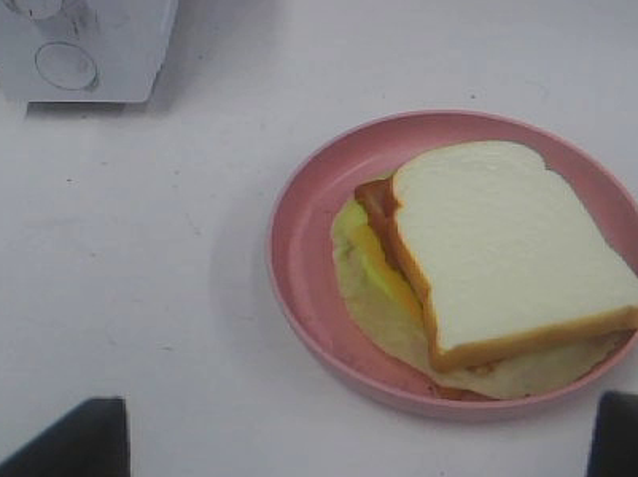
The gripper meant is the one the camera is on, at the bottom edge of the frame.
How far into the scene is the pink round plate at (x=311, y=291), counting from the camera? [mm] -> 435
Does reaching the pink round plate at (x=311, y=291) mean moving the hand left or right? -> left
